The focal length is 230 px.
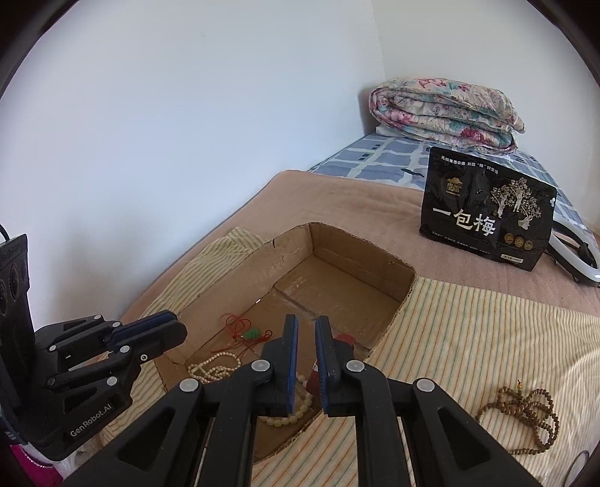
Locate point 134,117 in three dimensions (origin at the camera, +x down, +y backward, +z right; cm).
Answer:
(-24.1, -25.3, -28.3)

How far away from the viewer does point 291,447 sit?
0.542 feet

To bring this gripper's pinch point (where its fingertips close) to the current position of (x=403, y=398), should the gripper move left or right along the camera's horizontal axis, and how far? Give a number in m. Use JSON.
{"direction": "right", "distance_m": 0.034}

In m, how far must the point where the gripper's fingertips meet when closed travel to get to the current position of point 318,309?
0.147

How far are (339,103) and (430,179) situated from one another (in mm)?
661

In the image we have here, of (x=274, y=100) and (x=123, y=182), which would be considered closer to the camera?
(x=123, y=182)

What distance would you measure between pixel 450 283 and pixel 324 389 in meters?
0.284

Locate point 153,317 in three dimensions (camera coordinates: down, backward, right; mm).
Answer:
(41, -138, -107)

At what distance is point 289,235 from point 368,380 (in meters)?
0.249

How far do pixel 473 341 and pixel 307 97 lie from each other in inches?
29.34

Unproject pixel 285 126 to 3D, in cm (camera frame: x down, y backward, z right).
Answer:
(-37.2, -56.4, -4.7)

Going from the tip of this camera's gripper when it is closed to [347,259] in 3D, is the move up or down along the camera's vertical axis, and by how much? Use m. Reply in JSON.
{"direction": "up", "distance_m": 0.038}

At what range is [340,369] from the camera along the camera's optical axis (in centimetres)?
7.9

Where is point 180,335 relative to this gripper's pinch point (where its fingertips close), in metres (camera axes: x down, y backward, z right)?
(0.017, -0.012, -0.087)

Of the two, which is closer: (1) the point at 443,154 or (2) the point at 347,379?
(2) the point at 347,379

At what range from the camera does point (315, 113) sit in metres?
0.651

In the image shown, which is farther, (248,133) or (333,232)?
(248,133)

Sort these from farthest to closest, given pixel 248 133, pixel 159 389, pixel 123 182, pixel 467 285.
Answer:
1. pixel 248 133
2. pixel 123 182
3. pixel 467 285
4. pixel 159 389

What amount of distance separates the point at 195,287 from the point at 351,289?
239 mm

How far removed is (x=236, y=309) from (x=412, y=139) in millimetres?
1025

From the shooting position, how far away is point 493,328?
204mm

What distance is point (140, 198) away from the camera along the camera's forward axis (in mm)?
325

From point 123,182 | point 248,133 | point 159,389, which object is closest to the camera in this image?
point 159,389

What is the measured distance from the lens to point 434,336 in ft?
0.730

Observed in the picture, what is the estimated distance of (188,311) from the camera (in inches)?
9.20

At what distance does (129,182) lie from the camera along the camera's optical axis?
29.6 centimetres

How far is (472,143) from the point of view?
2.337ft
